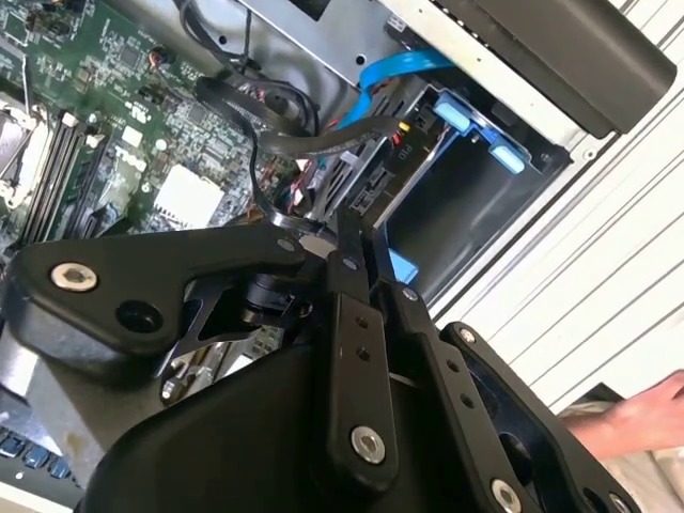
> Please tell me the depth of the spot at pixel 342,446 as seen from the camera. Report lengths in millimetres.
63 mm
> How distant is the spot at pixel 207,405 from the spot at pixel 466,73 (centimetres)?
15.0 cm
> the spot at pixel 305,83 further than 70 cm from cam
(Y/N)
N
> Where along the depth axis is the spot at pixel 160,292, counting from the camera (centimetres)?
7.6 cm
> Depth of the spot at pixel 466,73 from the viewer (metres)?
0.161 m
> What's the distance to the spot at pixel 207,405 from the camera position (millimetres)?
67 mm
